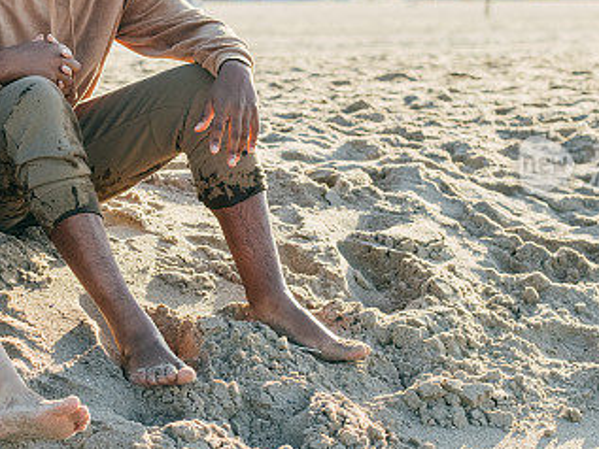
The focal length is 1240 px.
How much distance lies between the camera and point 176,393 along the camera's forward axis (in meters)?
2.95

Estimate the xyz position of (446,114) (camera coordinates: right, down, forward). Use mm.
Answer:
(773, -586, 6649)

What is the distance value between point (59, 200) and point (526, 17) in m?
23.0

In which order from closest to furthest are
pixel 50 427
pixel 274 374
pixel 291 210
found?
pixel 50 427
pixel 274 374
pixel 291 210

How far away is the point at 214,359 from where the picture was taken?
10.3 ft

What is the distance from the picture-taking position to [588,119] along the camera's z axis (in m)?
6.52

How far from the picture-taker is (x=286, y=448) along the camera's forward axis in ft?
9.29

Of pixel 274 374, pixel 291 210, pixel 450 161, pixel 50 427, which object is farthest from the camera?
pixel 450 161

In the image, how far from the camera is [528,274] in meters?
4.07

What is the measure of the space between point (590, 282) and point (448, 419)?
3.99 ft

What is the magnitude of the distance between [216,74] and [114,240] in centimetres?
73

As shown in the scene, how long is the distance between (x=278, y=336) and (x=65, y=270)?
680 mm

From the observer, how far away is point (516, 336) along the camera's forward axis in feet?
12.1

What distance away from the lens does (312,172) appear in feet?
15.7

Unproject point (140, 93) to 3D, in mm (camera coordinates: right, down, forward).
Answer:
(-421, -349, 3272)

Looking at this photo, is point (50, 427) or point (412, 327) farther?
point (412, 327)

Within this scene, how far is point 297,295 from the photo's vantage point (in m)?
3.69

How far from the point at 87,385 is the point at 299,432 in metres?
0.51

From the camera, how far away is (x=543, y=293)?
13.1 ft

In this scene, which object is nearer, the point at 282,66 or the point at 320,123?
the point at 320,123

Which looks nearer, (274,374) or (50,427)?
(50,427)

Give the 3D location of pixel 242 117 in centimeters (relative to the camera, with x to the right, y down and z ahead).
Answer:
(-14, -27, 316)

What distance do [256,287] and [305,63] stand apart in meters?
7.29
